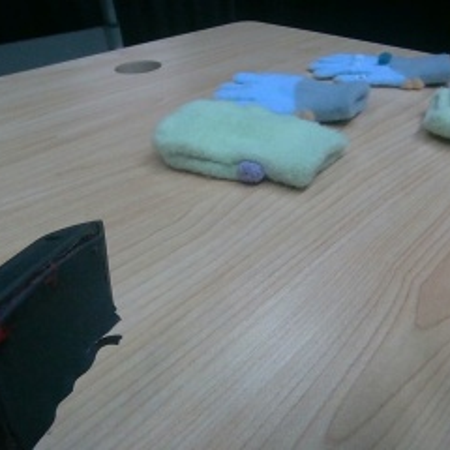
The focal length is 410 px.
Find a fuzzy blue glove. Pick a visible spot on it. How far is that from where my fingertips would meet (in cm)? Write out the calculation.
Where the fingertips would meet: at (302, 252), depth ~ 11.4 cm
Fuzzy blue glove: at (327, 102), depth ~ 30.6 cm
Ahead = object depth - fingertip depth = 30.6 - 11.4 = 19.2 cm
Right of the fingertips ~ 3.5 cm
Down from the fingertips ~ -10.0 cm
Distance = sqrt(ahead**2 + right**2 + down**2) = sqrt(19.2**2 + 3.5**2 + (-10.0)**2) = 21.9 cm
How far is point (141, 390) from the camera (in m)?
0.138
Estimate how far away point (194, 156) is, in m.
0.248
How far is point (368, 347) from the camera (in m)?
0.151
